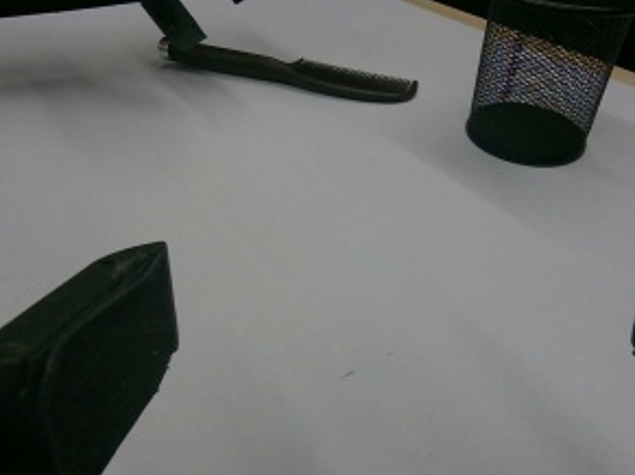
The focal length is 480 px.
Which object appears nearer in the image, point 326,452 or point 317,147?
point 326,452

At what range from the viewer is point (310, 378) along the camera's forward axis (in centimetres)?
18.4

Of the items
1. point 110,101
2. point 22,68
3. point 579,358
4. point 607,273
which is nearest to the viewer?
point 579,358

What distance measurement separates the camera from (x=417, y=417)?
0.558 ft

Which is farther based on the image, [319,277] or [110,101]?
[110,101]

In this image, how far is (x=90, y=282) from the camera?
0.07 metres

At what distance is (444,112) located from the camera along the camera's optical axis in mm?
360

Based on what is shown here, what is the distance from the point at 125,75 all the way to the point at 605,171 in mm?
384

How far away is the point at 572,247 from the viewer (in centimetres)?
23.6

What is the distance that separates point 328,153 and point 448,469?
21.0cm

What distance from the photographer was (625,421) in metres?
0.16

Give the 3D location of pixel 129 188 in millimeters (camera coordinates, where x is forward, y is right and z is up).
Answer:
(286, -108, 29)

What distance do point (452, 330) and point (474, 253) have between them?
0.05 meters

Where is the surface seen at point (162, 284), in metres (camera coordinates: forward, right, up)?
(0.082, -0.026, -0.008)

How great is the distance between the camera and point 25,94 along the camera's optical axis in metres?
0.39

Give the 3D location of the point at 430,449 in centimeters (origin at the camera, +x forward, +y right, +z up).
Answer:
(16.1, 3.9, -7.3)

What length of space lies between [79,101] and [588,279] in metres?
0.37

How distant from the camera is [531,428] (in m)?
0.16

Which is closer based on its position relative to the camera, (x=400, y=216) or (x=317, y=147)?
(x=400, y=216)

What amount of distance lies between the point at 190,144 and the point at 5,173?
4.22 inches

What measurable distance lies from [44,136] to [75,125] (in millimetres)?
21

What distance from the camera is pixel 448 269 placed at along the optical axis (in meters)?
0.23

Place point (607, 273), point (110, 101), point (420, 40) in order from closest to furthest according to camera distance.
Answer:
point (607, 273) < point (110, 101) < point (420, 40)
